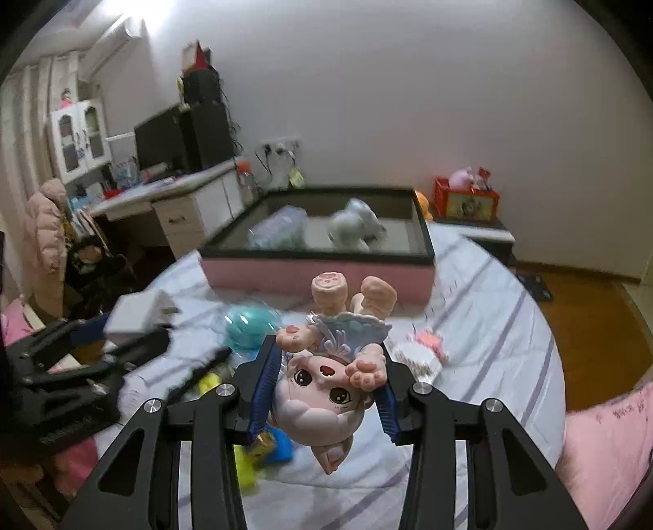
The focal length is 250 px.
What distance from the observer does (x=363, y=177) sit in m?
1.28

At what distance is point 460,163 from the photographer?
3.581 ft

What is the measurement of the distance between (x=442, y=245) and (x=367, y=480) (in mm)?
315

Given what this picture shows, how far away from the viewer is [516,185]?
3.434 ft

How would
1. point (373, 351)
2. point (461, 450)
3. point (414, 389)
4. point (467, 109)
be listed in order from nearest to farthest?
1. point (414, 389)
2. point (373, 351)
3. point (461, 450)
4. point (467, 109)

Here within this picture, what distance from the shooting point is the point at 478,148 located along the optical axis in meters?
1.01

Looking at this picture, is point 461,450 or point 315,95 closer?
point 461,450

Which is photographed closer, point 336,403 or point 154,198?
point 336,403

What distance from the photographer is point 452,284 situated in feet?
0.88

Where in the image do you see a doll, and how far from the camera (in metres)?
(326, 387), 0.086 metres

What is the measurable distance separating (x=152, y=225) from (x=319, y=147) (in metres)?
1.64

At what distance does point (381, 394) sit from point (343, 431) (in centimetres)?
2.0

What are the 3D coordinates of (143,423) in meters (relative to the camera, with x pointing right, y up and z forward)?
(-0.053, -0.043, 0.052)

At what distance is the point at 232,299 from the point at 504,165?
1484 millimetres

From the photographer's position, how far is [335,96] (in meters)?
1.03

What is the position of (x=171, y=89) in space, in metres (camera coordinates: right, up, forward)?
(-0.996, 1.259, 1.081)

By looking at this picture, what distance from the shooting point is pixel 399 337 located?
219 millimetres

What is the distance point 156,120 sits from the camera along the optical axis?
42.69 inches
